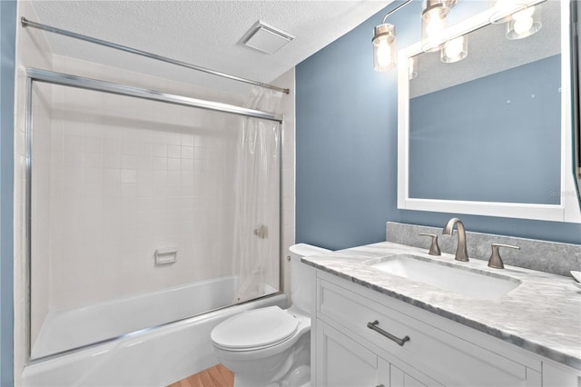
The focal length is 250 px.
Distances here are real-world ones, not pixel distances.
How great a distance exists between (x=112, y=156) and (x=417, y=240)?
7.53 feet

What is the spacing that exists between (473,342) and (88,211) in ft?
8.04

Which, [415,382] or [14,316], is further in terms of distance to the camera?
[14,316]

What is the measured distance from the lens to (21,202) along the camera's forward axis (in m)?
1.22

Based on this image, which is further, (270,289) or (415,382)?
(270,289)

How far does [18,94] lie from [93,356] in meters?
1.36

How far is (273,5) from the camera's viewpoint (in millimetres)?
1377

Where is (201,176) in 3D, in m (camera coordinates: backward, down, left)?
(-2.50, -0.16, 0.88)

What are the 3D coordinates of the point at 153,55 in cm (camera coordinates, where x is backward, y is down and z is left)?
(-157, -85, 84)

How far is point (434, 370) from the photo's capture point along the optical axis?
2.09ft

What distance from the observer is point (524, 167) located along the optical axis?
0.94 metres

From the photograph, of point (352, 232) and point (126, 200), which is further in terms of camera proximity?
point (126, 200)

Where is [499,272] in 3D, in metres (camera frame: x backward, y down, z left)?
(-0.85, 0.26, -0.70)

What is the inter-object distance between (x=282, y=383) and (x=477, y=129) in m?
1.64

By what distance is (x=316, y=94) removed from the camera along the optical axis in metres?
1.90

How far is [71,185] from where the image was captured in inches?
75.6

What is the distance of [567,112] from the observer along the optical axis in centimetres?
83

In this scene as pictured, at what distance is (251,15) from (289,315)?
1785 mm

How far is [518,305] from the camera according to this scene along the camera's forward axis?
24.2 inches

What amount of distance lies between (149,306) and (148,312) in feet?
0.14

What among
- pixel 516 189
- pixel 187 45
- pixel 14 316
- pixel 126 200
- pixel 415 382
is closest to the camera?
pixel 415 382

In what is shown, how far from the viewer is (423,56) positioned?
49.0 inches

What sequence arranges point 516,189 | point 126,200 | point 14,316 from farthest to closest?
1. point 126,200
2. point 14,316
3. point 516,189
